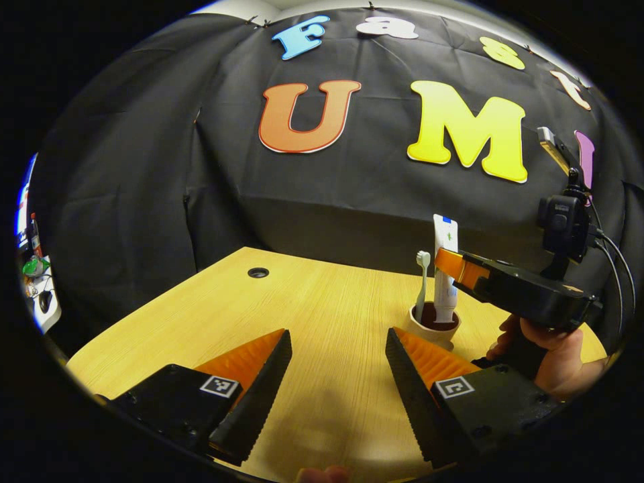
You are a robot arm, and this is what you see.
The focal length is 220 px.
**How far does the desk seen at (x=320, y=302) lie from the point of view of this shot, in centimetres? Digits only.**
38.6

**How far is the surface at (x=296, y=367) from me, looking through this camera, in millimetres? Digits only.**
234

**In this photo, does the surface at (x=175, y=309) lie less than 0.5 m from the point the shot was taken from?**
Yes

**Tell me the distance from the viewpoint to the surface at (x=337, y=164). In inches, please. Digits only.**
19.2

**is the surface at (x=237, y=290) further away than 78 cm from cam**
No

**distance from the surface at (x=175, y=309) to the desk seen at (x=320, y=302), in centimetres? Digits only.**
27.9

